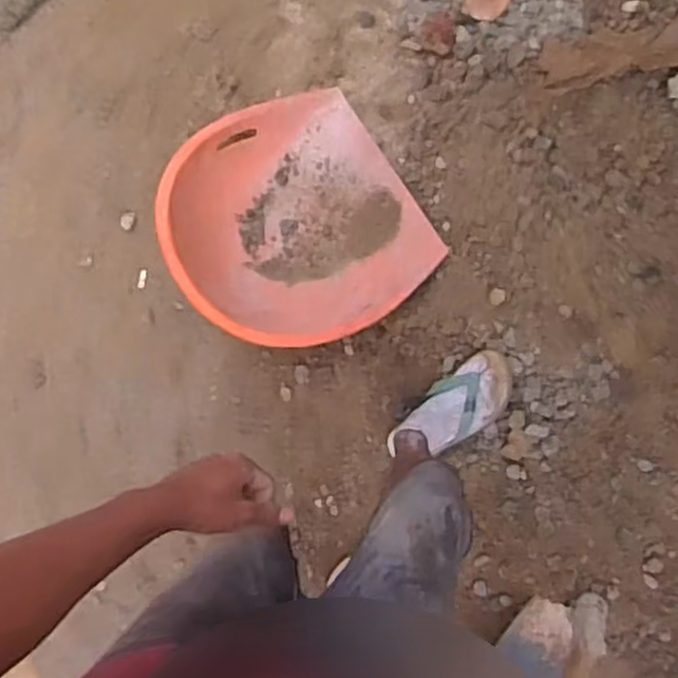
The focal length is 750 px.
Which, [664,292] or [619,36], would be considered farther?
[664,292]

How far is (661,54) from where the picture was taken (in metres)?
1.126

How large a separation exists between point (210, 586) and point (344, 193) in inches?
31.19

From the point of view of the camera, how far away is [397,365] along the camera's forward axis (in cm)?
136.0

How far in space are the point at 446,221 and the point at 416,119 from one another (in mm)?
192

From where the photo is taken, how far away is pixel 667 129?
119.7 cm

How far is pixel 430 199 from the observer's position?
1357mm

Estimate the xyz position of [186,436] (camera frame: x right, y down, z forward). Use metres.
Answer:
(-0.285, 0.188, 1.476)

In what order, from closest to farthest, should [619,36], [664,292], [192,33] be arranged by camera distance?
[619,36], [664,292], [192,33]

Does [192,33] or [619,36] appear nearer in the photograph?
[619,36]

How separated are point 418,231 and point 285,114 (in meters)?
0.326

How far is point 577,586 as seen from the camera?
123.2 centimetres

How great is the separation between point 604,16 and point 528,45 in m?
0.133

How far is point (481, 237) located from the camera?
1311 mm

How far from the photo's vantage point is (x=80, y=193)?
4.991 ft

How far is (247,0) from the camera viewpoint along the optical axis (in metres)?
1.421

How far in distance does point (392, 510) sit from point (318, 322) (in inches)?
20.97

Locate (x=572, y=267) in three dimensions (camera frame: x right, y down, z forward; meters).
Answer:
(0.423, -0.128, 1.301)

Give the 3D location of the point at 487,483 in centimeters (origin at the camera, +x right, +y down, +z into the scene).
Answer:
(26.9, 25.9, 131.3)

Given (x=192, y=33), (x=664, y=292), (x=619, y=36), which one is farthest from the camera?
(x=192, y=33)

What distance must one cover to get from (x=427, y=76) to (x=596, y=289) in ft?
1.602

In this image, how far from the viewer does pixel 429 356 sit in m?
1.343
